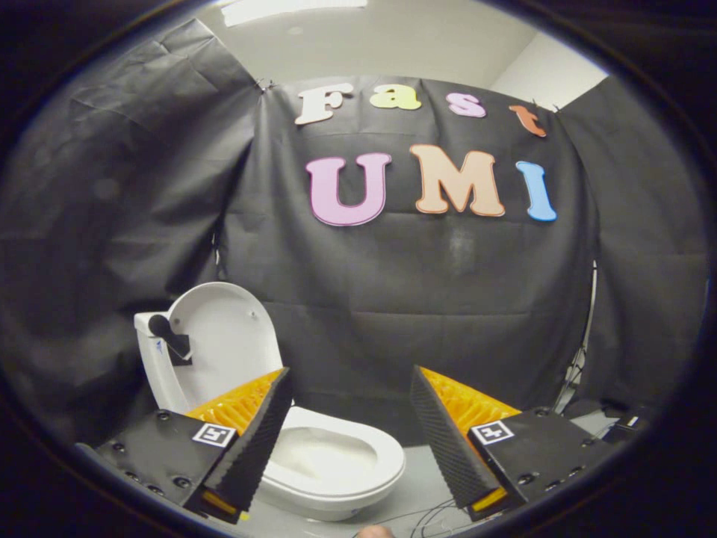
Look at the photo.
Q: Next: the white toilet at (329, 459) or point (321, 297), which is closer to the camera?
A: The white toilet at (329, 459).
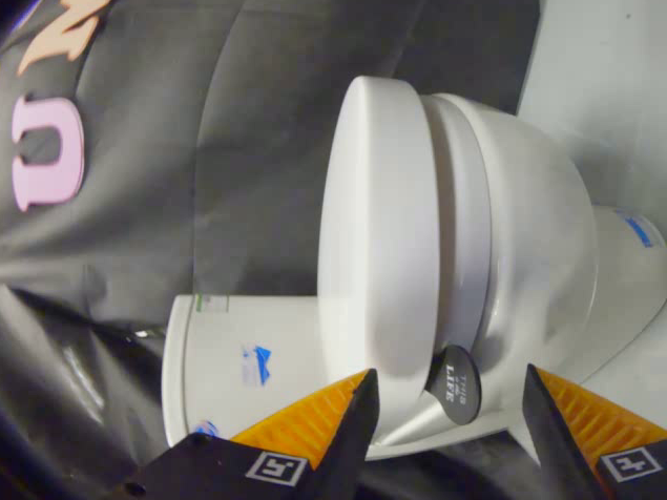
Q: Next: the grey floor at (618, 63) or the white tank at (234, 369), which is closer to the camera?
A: The grey floor.
